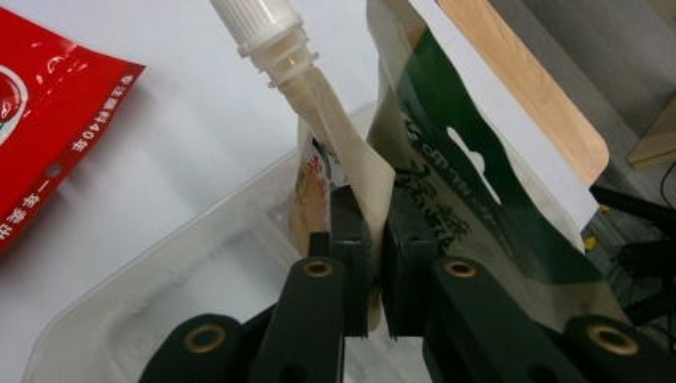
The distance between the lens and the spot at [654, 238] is 116.1cm.
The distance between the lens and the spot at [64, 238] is 19.2cm.
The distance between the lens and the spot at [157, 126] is 22.3cm.
